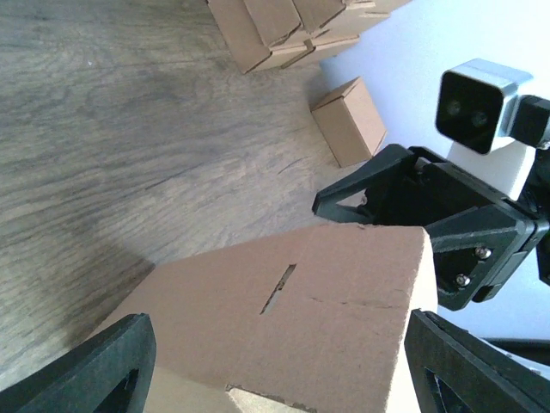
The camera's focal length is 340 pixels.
- Say whether the arm needs to shift left or right to align with the paper box located at (x=253, y=56).
- left
- Teleop question: on the wrist feed, do I drive up or down to aim at the paper box located at (x=253, y=56)?
- up
- How deep is the paper box located at (x=253, y=56) relative to the fingertips, in the gripper's pointing direction?
- 39.0 centimeters
